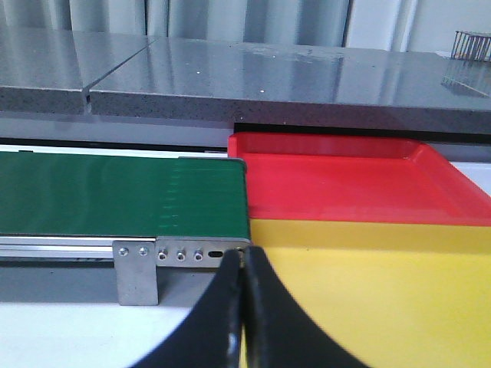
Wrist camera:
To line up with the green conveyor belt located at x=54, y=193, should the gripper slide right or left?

Left.

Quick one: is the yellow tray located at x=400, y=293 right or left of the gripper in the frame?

Right.

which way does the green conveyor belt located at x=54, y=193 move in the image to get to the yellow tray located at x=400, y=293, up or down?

Down.

